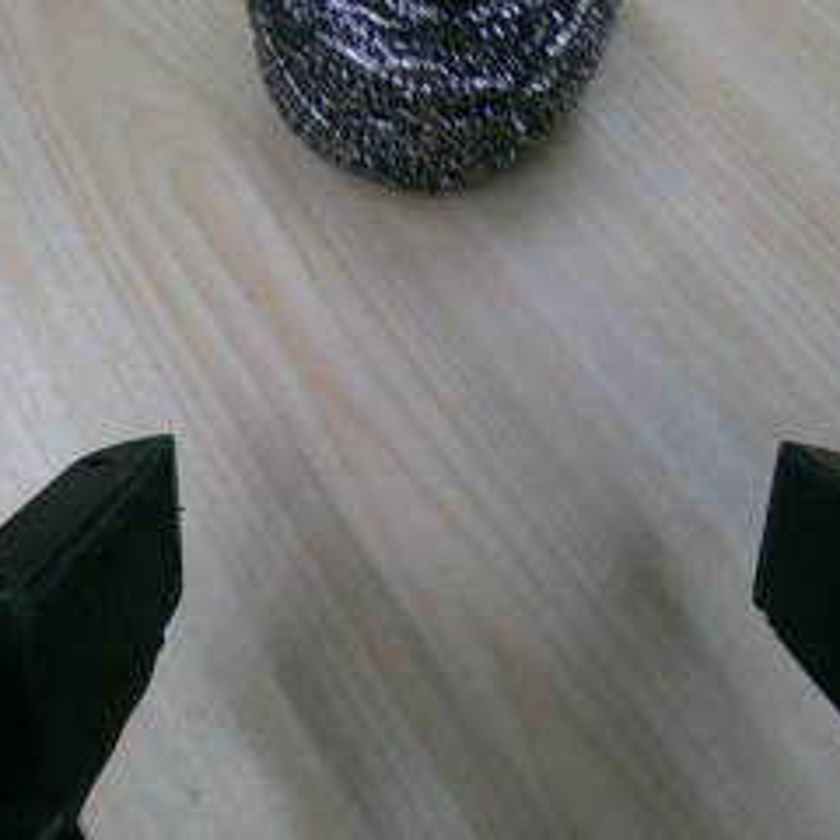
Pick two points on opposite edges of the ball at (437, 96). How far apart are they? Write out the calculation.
Actual span: about 5.1 cm
Edge pixels: (271, 96), (579, 96)
Apparent span = 579 - 271 = 308 px
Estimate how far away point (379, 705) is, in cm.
11.8
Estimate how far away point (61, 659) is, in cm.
6.6
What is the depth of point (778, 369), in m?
0.128
